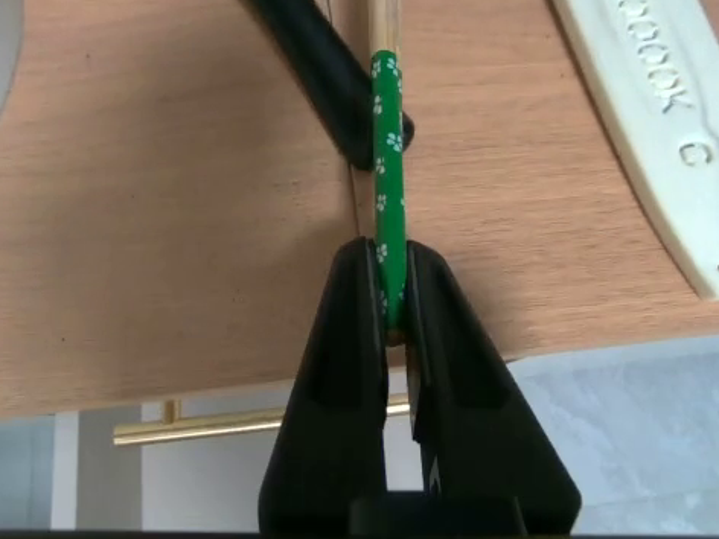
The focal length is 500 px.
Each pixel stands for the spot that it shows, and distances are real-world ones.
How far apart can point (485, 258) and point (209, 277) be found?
75 mm

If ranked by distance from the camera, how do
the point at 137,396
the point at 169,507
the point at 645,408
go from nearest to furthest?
the point at 137,396, the point at 169,507, the point at 645,408

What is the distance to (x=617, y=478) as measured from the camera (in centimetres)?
81.4

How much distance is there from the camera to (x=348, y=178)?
142 millimetres

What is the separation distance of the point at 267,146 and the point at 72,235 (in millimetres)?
59

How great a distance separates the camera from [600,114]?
5.94 inches

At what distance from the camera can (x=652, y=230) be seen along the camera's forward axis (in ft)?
0.465

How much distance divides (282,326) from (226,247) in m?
0.027

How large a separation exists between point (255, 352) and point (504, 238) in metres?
0.074

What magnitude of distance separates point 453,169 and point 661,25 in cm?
8.5

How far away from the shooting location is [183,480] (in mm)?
494

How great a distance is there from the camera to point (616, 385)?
2.804 ft

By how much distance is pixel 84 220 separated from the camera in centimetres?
13.6

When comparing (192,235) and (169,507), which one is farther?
(169,507)

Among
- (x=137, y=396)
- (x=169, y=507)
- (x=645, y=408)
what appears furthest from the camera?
(x=645, y=408)

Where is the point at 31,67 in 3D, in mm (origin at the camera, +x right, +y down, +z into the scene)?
(-101, -62, 149)

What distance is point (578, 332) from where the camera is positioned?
0.131 m

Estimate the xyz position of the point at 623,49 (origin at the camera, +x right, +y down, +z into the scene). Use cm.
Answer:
(8.0, -6.7, 15.1)

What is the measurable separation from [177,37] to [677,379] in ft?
3.162

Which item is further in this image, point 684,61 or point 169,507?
point 169,507

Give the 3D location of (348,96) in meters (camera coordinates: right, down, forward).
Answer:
(-0.003, -0.050, 0.142)

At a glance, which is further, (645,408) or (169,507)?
(645,408)

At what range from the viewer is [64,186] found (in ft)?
0.453
